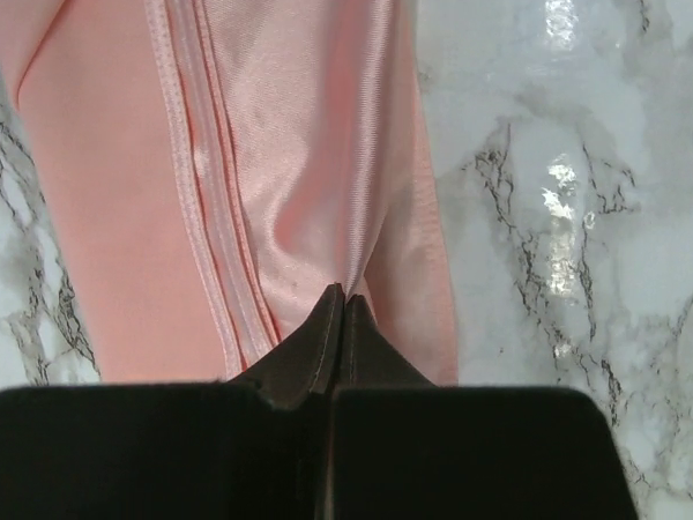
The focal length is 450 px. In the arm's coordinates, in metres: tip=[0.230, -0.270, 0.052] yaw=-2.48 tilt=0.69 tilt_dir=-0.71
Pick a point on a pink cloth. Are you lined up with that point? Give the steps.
Pink cloth: at (223, 116)
Where the gripper would land if it went straight down: (365, 280)
Gap right in the picture ≈ -0.055 m
Gap up in the picture ≈ 0.063 m
Picture right, in the arm's axes = (cos(yaw), sin(yaw)) = (cos(-2.48), sin(-2.48)) = (-0.789, -0.614)
Picture up, in the arm's axes = (-sin(yaw), cos(yaw)) = (0.614, -0.789)
Move = gap right × picture right + gap up × picture up = -0.055 × (-0.789, -0.614) + 0.063 × (0.614, -0.789) = (0.082, -0.016) m
New position = tip + move = (0.230, -0.270) + (0.082, -0.016) = (0.312, -0.286) m
Distance to move = √(0.082² + (-0.016)²) = 0.084 m
Lined up (within 0.02 m)? 0.084 ≥ 0.02, so no
